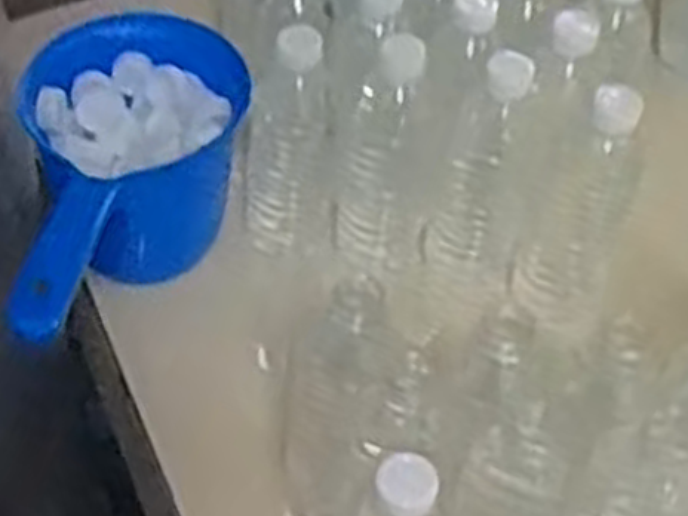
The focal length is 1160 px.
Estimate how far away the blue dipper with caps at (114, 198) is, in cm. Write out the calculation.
Opposite edges: (63, 30), (61, 331)
Physical span ≈ 19.3 cm
Span in pixels = √((63 − 61)² + (331 − 30)²) = 301 px
Distance from the camera = focal length × physical span ÷ span in pixels = 1160 × 19.3 ÷ 301 = 74.4 cm
